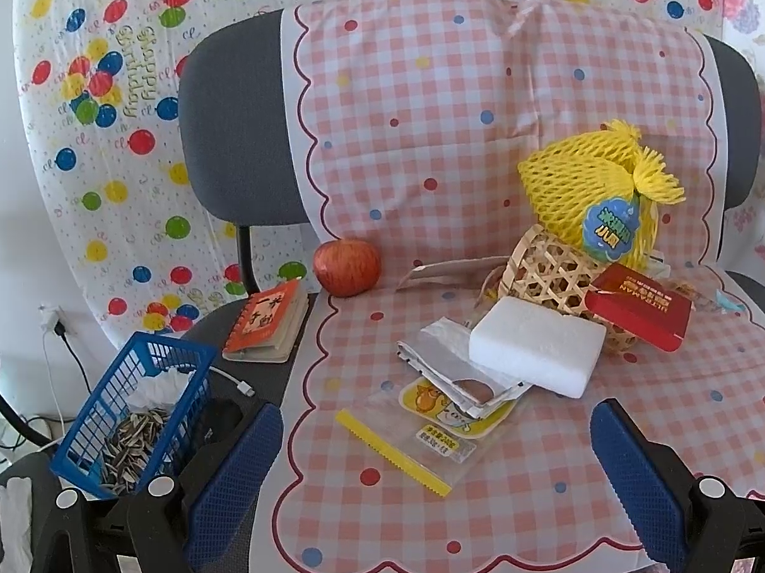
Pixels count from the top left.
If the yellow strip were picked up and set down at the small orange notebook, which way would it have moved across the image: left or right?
left
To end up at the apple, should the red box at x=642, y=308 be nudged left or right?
left
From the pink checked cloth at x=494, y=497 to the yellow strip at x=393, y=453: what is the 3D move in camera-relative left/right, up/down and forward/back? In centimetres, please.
left by 7.1 centimeters, up by 3.0 centimeters and forward by 1.3 centimeters
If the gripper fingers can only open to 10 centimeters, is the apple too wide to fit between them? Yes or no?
no
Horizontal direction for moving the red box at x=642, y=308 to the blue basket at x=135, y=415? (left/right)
left
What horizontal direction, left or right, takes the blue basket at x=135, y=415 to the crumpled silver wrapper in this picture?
right
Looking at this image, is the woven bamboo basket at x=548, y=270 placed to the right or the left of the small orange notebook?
right
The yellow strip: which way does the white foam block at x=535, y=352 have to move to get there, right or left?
left
